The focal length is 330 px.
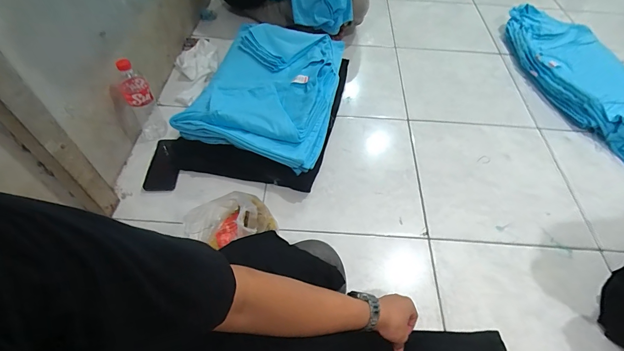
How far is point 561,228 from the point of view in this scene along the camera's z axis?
77.1 centimetres

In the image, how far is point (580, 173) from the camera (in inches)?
34.15

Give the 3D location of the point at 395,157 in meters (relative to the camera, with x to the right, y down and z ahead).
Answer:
(0.230, -0.050, 0.892)

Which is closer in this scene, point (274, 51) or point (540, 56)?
point (274, 51)

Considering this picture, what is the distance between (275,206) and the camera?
2.597 ft

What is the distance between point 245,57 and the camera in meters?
0.983

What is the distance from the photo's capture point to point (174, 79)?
1.046m

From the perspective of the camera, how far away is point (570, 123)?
971 millimetres

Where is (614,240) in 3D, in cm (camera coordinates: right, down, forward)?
(70.0, 15.2, 75.4)

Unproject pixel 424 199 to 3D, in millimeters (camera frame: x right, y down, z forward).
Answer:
(280, 60, 812)

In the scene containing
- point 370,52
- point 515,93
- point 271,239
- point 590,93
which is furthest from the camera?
point 370,52

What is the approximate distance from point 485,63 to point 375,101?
0.475 meters

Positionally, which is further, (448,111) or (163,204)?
(448,111)

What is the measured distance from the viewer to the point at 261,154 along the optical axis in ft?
2.546

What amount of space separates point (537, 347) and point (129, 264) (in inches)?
28.37

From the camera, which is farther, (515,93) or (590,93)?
(515,93)

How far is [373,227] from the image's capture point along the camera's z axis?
2.517 feet

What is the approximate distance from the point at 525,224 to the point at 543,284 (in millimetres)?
143

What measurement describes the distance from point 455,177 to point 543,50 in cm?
66.4

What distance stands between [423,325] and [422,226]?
22.4cm

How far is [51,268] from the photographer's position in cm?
20.4

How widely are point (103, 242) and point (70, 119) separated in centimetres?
55.7

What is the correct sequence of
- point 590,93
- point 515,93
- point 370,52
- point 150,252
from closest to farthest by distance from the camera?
point 150,252 → point 590,93 → point 515,93 → point 370,52
